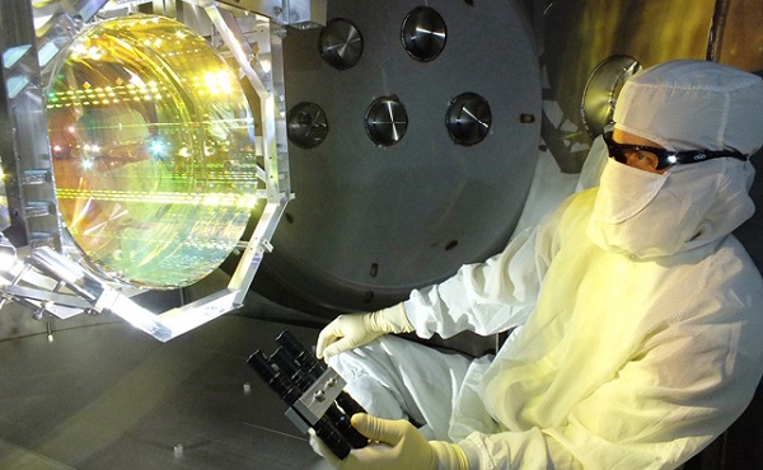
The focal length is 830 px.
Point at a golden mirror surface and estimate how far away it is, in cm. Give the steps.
Location: (151, 150)
Opposite edges: (126, 18), (177, 285)
Span in the image = sqrt((177 - 126)^2 + (285 - 18)^2) = 272 px
Real span: about 37.0 cm
Distance from the camera = focal length * real span / span in the image = 830 * 37.0 / 272 = 112.9 cm
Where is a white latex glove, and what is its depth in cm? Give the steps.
Location: (360, 329)
Opposite edges: (316, 346), (407, 315)
Span in the image = sqrt((407 - 316)^2 + (346 - 315)^2) = 96 px
Real span: about 15.1 cm
Distance from the camera = focal length * real span / span in the image = 830 * 15.1 / 96 = 130.6 cm
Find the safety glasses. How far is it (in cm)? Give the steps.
Location: (666, 154)
Opposite edges: (607, 147), (745, 159)
Span in the image = sqrt((745 - 607)^2 + (159 - 147)^2) = 139 px
Real span: about 15.6 cm
Distance from the camera = focal length * real span / span in the image = 830 * 15.6 / 139 = 93.2 cm
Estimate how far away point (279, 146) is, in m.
1.134
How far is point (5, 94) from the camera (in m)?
0.779
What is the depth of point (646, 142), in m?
0.947
